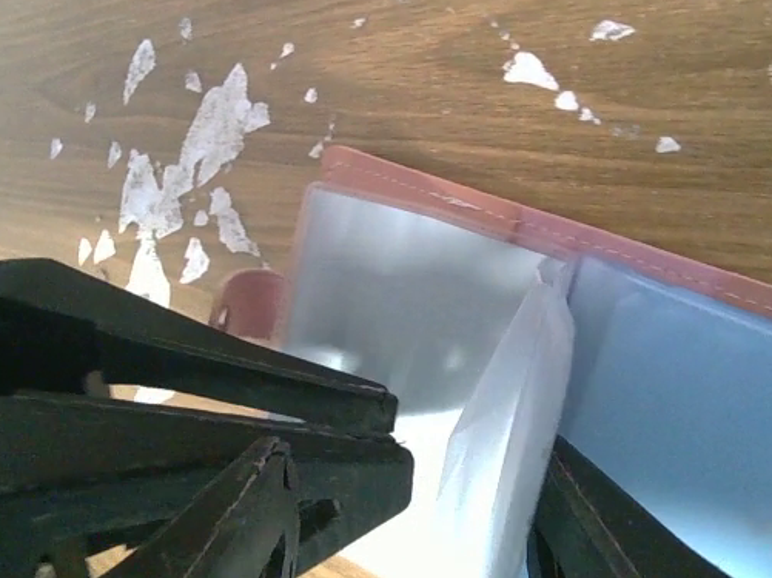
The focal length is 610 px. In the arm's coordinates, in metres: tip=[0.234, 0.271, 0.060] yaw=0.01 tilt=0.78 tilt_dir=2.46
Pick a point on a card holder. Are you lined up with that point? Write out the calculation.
Card holder: at (732, 398)
Spot straight below the gripper: (543, 410)
Error right in the image ~ 0.039 m
Error up in the image ~ 0.009 m
Image right, in the arm's axes = (cos(yaw), sin(yaw)) = (cos(0.01), sin(0.01)) = (1.000, 0.010)
Image up, in the arm's axes = (-sin(yaw), cos(yaw)) = (-0.010, 1.000)
Move = error right * image right + error up * image up = 0.039 * (1.000, 0.010) + 0.009 * (-0.010, 1.000) = (0.039, 0.009) m
New position = tip + move = (0.234, 0.271) + (0.039, 0.009) = (0.273, 0.280) m
Length of the move = sqrt(0.039**2 + 0.009**2) = 0.040 m
Lined up (within 0.02 m)? 0.040 >= 0.02, so no
